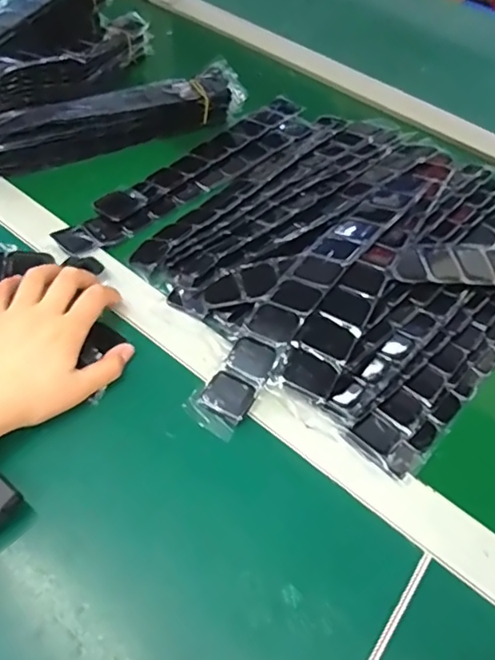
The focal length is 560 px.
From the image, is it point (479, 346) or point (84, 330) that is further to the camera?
point (479, 346)

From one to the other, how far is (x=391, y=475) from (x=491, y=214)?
0.298m

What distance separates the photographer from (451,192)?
1.864ft

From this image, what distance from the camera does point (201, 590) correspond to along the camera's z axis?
1.197 feet

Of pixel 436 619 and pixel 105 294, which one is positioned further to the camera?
pixel 105 294

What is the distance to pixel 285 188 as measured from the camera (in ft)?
1.856

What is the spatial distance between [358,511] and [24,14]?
0.600 meters

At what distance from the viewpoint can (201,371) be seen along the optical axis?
0.446 meters

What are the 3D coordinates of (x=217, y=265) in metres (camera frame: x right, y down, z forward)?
(-0.027, -0.059, 0.488)

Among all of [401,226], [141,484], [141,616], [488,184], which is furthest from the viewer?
[488,184]

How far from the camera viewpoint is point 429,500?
16.34 inches

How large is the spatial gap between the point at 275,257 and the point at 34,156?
0.270 m

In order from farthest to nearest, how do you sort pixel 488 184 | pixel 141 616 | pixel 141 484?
pixel 488 184, pixel 141 484, pixel 141 616

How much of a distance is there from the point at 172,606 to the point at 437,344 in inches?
11.26

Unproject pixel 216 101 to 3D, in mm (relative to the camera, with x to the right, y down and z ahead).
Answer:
(-37, -266, 619)

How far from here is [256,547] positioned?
0.383m

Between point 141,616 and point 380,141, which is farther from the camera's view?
point 380,141

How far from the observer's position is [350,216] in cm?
53.4

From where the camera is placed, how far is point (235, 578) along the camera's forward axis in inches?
14.65

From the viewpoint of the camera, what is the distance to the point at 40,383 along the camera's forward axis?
38.3 centimetres

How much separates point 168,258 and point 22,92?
24.0cm

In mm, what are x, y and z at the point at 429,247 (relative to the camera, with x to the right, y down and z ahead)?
(163, -78, 518)

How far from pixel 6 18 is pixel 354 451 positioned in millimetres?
557
